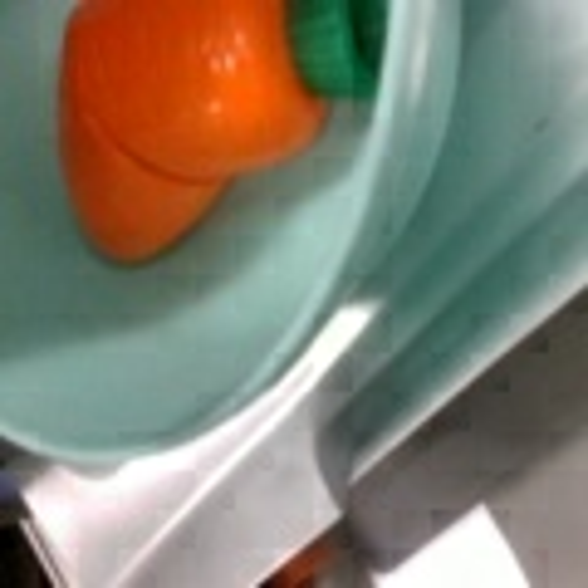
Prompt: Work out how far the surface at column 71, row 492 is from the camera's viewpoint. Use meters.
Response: 0.203 m.

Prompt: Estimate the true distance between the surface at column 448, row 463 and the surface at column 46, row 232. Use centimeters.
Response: 13.0 cm.

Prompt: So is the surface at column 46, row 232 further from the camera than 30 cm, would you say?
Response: No.

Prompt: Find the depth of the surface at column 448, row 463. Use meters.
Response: 0.220 m.

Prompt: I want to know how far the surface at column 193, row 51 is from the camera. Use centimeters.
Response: 11.1 cm.

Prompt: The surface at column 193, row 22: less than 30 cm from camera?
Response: Yes.

